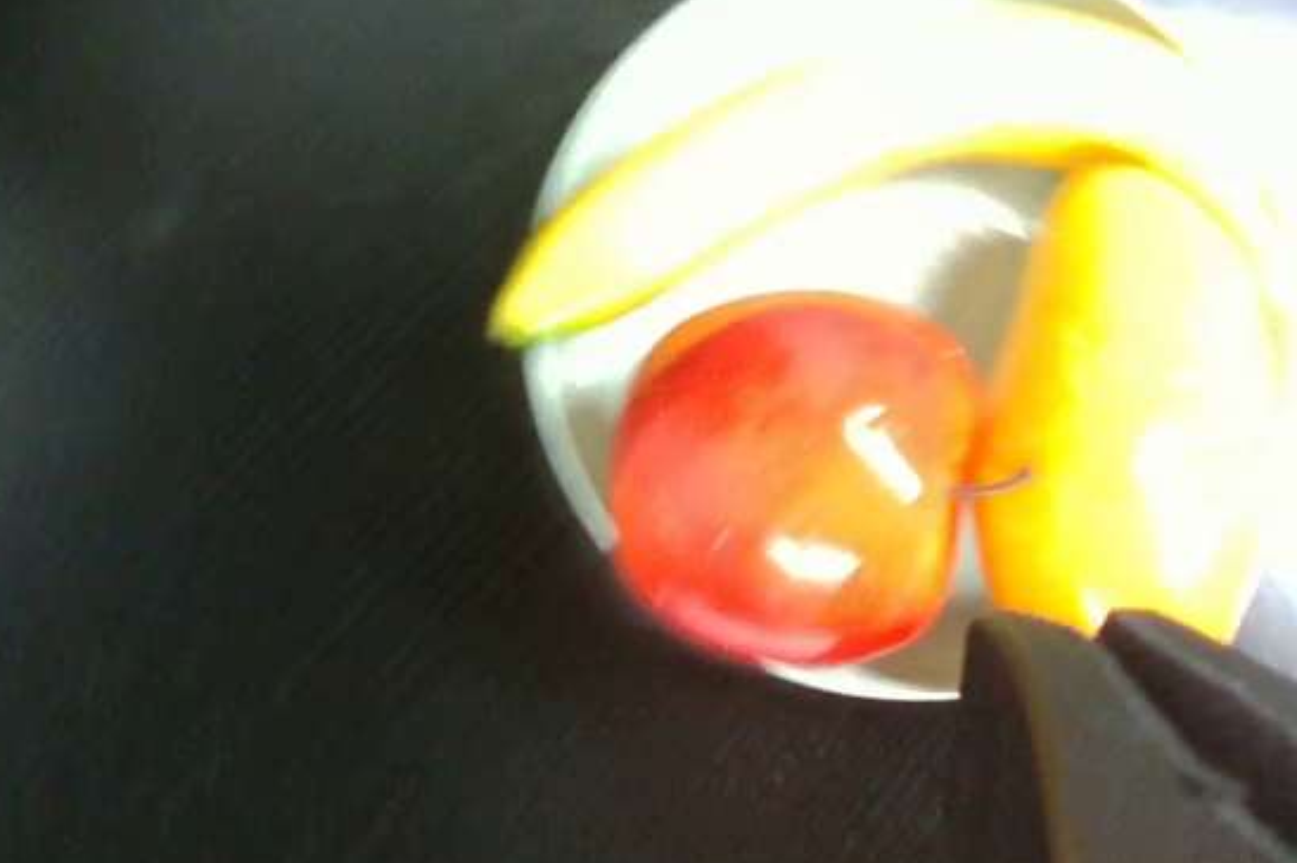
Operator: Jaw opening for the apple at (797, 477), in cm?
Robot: 7.0
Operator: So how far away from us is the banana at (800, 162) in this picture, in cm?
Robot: 34.8
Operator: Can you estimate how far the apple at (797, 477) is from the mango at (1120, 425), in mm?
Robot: 75
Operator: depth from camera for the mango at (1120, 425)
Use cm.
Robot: 29.9
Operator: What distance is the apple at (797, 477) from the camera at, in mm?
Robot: 275
